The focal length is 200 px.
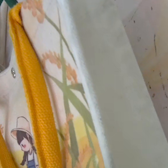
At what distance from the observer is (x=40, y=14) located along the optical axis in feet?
0.525

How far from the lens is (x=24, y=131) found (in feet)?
0.808

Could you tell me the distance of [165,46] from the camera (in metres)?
0.165

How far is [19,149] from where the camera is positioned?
0.252 meters

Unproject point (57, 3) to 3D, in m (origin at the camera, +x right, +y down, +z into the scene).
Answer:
(-0.014, -0.044, 0.134)

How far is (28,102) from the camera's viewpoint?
168mm

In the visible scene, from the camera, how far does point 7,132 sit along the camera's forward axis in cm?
27.4

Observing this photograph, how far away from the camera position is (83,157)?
135 mm

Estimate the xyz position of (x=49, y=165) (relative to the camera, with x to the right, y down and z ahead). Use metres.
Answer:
(-0.026, 0.060, 0.157)

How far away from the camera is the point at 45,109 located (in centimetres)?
16.2

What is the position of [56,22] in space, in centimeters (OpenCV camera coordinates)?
(-1.6, -3.7, 14.4)

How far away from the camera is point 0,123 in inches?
11.38
